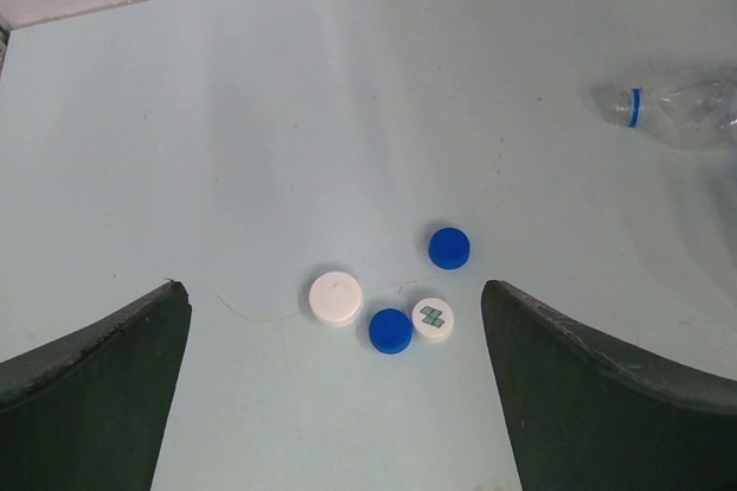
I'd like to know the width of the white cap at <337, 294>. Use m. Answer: 0.039 metres
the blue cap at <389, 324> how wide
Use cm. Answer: 3.0 centimetres
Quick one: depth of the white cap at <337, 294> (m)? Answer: 0.371 metres
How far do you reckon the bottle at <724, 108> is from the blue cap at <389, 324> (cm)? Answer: 29.4 centimetres
